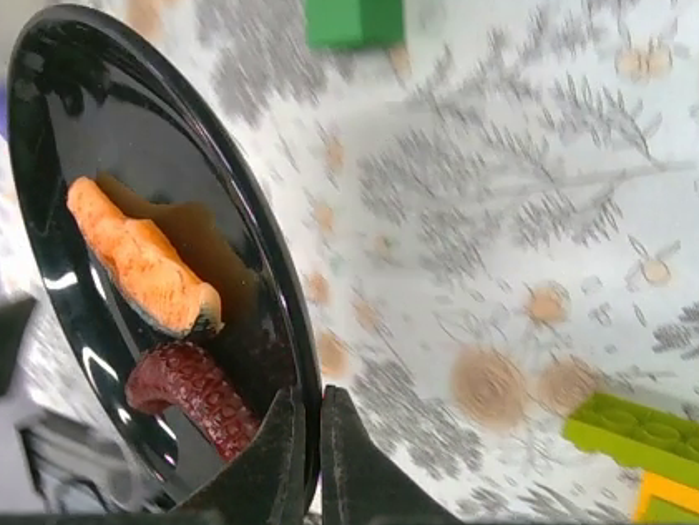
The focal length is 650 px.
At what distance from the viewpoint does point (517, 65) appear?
0.899 ft

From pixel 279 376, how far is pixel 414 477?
225 mm

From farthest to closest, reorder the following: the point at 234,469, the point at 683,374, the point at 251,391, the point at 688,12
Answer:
the point at 683,374, the point at 688,12, the point at 251,391, the point at 234,469

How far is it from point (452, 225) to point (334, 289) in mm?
88

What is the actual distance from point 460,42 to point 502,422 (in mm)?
173

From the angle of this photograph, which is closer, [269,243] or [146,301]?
[269,243]

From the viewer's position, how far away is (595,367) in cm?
27.4

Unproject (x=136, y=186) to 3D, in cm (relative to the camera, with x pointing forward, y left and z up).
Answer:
(18.2, 5.9, 2.1)

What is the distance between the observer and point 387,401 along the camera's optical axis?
0.357 m

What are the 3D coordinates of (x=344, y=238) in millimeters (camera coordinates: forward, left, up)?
(354, 3, 12)

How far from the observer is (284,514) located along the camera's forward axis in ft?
0.248

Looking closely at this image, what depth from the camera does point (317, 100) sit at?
348mm

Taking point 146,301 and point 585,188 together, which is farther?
point 585,188

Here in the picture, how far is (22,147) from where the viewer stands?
193 mm

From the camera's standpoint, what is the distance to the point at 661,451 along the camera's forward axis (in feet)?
0.753

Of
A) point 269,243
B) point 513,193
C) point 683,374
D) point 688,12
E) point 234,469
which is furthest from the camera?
point 513,193

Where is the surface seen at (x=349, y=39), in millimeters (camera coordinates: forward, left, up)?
(288, 0, 95)

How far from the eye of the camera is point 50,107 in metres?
0.182

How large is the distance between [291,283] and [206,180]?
0.048 m

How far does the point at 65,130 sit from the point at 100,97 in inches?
0.92

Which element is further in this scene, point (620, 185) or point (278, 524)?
point (620, 185)

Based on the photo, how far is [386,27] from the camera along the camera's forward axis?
0.971 feet

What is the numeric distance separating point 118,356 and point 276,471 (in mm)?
141
